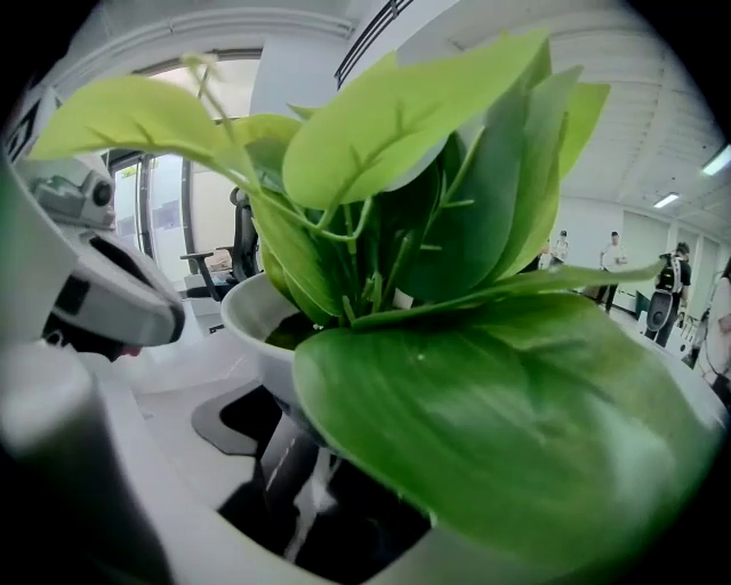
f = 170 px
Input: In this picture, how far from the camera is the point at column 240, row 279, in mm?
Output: 1030 mm
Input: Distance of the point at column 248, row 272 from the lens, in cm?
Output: 110.3 cm
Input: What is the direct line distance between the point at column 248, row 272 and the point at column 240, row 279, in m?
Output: 0.091 m
